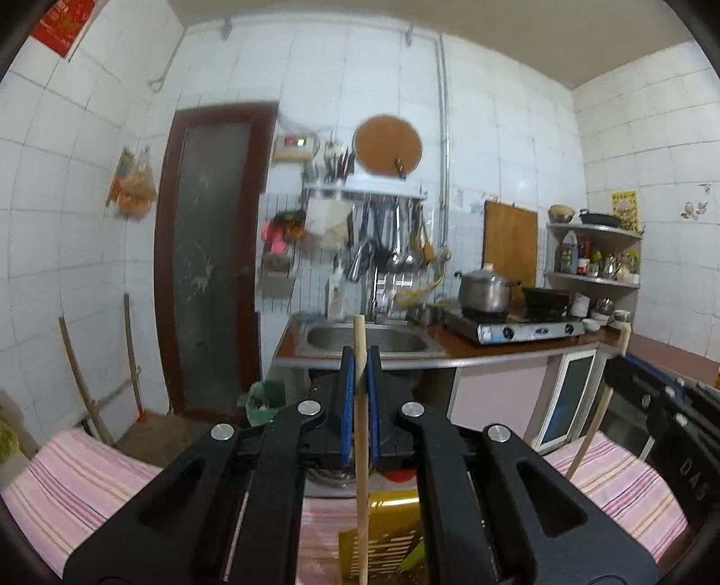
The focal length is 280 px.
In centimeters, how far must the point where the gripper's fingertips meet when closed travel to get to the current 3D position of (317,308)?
127.0

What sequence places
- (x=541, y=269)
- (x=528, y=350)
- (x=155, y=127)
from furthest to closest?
(x=541, y=269)
(x=155, y=127)
(x=528, y=350)

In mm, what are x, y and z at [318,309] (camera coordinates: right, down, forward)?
(-211, 111, 1381)

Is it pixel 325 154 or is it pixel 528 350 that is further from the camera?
pixel 325 154

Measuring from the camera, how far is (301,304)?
1369 mm

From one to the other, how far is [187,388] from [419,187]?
5.797 feet

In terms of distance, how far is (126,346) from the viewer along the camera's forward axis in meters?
1.197

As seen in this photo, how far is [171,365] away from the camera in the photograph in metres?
1.337

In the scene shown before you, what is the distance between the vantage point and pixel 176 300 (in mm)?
1307

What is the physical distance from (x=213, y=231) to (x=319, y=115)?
829 millimetres

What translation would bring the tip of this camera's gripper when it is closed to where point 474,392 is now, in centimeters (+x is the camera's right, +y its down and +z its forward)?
(43.9, 37.3, 82.6)

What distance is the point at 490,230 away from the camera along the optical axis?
57.07 inches

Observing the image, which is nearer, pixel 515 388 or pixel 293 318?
pixel 515 388

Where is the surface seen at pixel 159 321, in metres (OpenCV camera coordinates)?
(-1.160, 0.202, 1.296)

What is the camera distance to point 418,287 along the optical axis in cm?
140.5

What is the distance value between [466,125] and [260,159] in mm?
1195

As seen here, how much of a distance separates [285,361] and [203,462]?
2.603 feet

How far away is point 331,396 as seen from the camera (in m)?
0.085

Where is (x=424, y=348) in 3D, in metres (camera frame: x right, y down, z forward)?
(0.231, 0.225, 0.978)

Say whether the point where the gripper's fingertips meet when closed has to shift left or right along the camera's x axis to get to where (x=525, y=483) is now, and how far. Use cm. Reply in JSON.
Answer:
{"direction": "right", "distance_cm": 4.3}

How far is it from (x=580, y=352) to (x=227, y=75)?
2.431 metres

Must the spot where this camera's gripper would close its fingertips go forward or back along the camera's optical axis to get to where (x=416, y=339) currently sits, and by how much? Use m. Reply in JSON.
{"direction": "forward", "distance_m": 0.962}

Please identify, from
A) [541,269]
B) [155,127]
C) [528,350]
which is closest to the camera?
[528,350]

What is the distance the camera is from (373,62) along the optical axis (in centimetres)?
125.1

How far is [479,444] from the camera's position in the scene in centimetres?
6.5

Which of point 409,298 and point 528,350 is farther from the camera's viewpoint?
point 409,298

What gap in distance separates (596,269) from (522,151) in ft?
2.979
